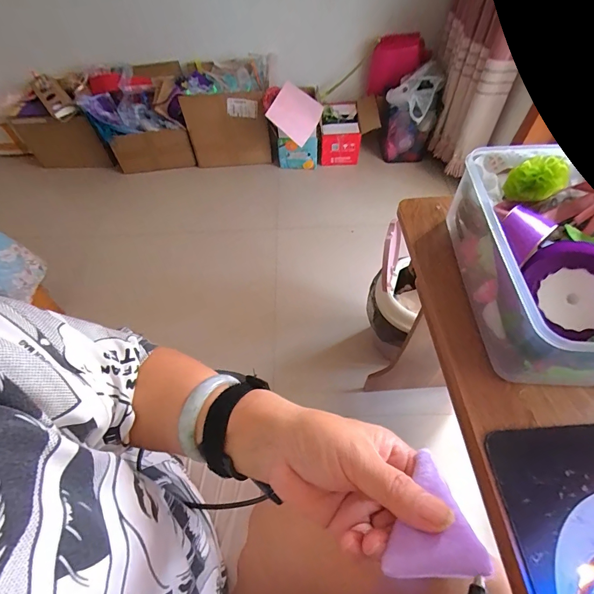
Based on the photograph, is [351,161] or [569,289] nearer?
[569,289]

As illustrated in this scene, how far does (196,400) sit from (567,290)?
32.6cm

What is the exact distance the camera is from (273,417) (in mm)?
241

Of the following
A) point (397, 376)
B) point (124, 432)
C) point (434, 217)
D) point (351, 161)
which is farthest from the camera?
point (351, 161)

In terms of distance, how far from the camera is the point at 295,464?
21.9 centimetres

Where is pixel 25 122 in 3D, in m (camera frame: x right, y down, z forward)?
(-1.365, -0.878, 1.720)

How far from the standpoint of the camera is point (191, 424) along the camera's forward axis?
26.2cm

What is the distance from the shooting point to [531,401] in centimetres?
33.2

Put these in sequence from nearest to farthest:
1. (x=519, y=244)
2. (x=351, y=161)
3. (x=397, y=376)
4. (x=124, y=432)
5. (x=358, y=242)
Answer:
1. (x=124, y=432)
2. (x=519, y=244)
3. (x=397, y=376)
4. (x=358, y=242)
5. (x=351, y=161)

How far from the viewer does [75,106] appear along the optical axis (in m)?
1.492

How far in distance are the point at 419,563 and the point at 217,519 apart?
0.308 m

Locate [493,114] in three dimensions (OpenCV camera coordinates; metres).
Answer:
(0.708, -0.658, 1.236)

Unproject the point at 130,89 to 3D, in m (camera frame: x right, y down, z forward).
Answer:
(-0.724, -0.901, 1.487)

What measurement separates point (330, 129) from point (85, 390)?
1594 millimetres

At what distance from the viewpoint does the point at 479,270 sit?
374mm

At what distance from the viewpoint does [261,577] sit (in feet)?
1.290

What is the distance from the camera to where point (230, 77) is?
4.888 feet

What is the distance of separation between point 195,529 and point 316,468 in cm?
20.4

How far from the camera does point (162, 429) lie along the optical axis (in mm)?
290

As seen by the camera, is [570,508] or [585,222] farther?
[585,222]

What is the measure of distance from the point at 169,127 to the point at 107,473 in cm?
165.3

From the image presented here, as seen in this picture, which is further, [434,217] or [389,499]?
[434,217]

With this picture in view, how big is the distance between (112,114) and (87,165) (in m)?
0.439
